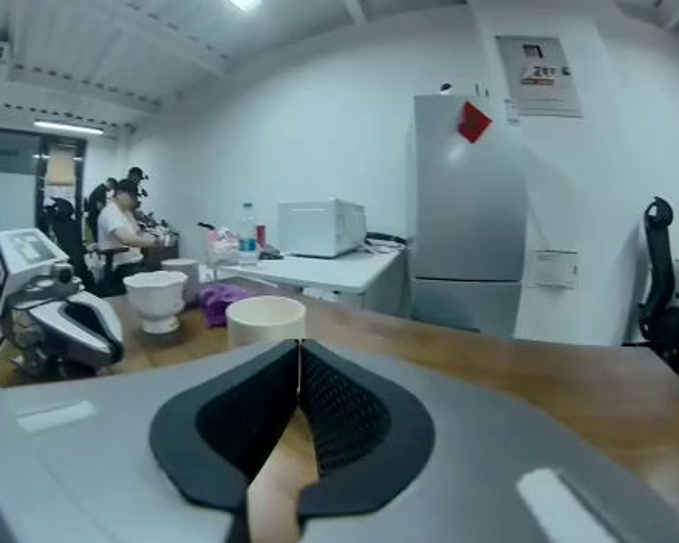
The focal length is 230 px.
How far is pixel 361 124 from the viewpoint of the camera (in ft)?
5.321

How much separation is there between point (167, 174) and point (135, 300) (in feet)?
11.650

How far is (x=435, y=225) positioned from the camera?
98.5 centimetres

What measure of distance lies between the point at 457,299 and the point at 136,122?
18.089 ft

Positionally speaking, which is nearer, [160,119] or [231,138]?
[231,138]

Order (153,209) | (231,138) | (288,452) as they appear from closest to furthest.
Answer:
(288,452), (231,138), (153,209)

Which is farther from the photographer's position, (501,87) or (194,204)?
(194,204)

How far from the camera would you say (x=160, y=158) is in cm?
269.3

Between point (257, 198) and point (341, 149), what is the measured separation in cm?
95.8

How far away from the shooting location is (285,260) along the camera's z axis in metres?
0.951

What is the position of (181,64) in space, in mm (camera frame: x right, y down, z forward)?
(-1899, -2552, 1787)

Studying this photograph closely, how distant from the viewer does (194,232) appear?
257.3 centimetres

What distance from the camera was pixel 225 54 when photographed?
1.786m

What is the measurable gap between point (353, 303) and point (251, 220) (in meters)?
1.096

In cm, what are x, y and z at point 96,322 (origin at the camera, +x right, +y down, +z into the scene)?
(-25.2, 6.6, 17.0)

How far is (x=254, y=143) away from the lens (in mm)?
2017

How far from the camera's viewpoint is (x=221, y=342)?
32.2cm

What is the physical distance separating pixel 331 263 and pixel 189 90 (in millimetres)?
3527

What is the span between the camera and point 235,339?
205mm

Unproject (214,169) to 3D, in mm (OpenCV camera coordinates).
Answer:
(-1441, -1169, 2279)

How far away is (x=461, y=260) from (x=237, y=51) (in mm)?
3029

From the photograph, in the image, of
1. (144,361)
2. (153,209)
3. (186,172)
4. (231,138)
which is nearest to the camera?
(144,361)

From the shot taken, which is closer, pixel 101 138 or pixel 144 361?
pixel 144 361
